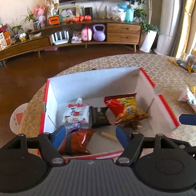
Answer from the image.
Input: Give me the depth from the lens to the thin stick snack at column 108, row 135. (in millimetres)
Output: About 280 millimetres.
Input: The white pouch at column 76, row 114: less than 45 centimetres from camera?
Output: Yes.
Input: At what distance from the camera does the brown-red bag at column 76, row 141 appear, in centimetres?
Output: About 22.2 centimetres.
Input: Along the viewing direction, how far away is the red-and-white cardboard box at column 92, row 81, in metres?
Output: About 0.327 metres.
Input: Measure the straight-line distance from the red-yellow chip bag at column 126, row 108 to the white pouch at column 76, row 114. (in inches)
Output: About 5.2 inches.
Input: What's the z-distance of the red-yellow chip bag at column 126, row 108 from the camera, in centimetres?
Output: About 26.9 centimetres.
